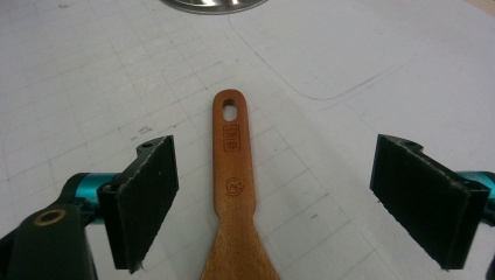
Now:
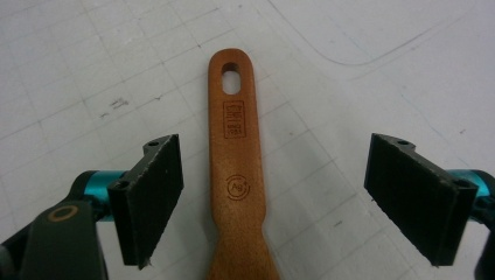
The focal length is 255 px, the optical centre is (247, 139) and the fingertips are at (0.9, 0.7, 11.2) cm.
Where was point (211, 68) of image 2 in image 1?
[215, 103]
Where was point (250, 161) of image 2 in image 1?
[243, 167]
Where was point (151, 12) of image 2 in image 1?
[171, 65]
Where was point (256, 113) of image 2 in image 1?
[248, 135]
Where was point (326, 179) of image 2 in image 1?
[304, 182]
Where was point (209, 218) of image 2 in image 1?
[212, 211]
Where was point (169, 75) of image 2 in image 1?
[183, 109]
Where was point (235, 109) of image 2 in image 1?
[232, 131]
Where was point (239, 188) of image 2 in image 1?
[235, 187]
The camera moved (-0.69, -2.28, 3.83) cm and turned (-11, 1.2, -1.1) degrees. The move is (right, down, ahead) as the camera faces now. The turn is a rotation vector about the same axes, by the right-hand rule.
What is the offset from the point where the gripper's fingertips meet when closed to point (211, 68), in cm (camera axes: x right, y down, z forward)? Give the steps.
Match in image 1: (215, 103)
Lens distortion: small
Corrected for the turn = (215, 103) rotated by (11, -1.2, 1.1) degrees = (209, 50)
Disparity in y = 50 - 68 = -18 px
Pixels from centre = 50 - 139 = -89 px
Depth = (focal length × move down - pixels from centre × move ahead) / disparity = (255 × (-2.28) - (-89) × 3.83) / (-18) = (-581.4 - (-340.87)) / (-18) = -240.53 / (-18) = 13.4 cm
Right of the camera = (x - centre x) × depth / focal length = (211 - 247) × 13.4 / 255 = -1.9 cm
Down from the camera = (y - centre y) × depth / focal length = (68 - 139) × 13.4 / 255 = -3.7 cm
Offset = (right, down, depth) - fingertips = (-1.9, -3.7, 13.4) - (0.9, 0.7, 11.2) = (-2.8, -4.4, 2.2) cm
Between the fingers? no
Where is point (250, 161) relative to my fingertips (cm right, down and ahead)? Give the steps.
Match in image 1: (243, 167)
Lens distortion: small
Corrected for the turn = (243, 167) rotated by (11, -1.2, 1.1) degrees = (238, 118)
Disparity in y = 118 - 161 = -43 px
Pixels from centre = 118 - 139 = -21 px
Depth = (focal length × move down - pixels from centre × move ahead) / disparity = (255 × (-2.28) - (-21) × 3.83) / (-43) = (-581.4 - (-80.43)) / (-43) = -500.97 / (-43) = 11.7 cm
Right of the camera = (x - centre x) × depth / focal length = (250 - 247) × 11.7 / 255 = 0.1 cm
Down from the camera = (y - centre y) × depth / focal length = (161 - 139) × 11.7 / 255 = 1.0 cm
Offset = (right, down, depth) - fingertips = (0.1, 1.0, 11.7) - (0.9, 0.7, 11.2) = (-0.8, 0.3, 0.5) cm
Between the fingers? yes
